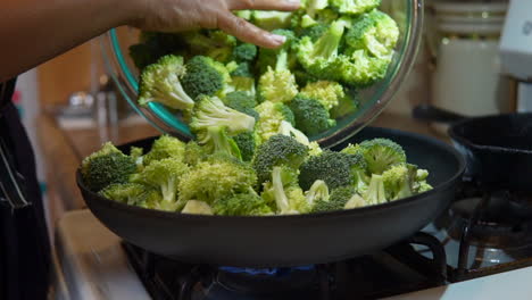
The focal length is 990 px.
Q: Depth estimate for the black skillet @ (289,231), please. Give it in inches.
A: Estimated at 28.6in.
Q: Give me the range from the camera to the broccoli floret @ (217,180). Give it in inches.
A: Estimated at 30.9in.
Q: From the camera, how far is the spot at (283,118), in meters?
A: It's roughly 0.913m from the lens.
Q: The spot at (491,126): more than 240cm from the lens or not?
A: No.
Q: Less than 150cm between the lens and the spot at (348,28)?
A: Yes.
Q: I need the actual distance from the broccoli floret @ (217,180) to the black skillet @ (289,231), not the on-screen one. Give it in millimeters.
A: Around 88mm, point to point.
